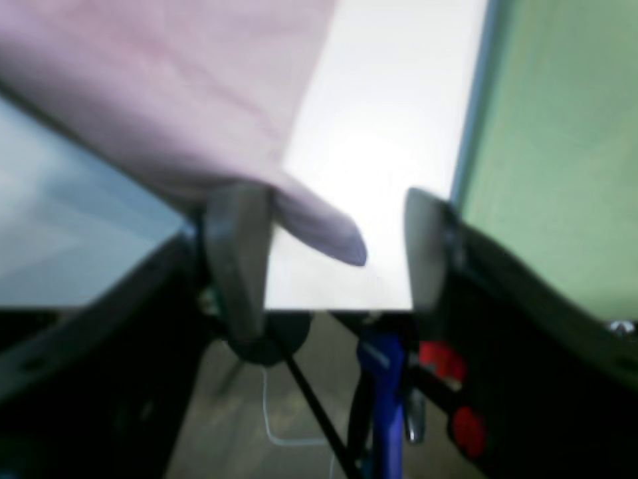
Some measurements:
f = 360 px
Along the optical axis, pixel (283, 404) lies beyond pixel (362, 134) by 83.1 cm.
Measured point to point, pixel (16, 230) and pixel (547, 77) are 25.3 cm apart.
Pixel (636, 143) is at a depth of 22.9 cm.
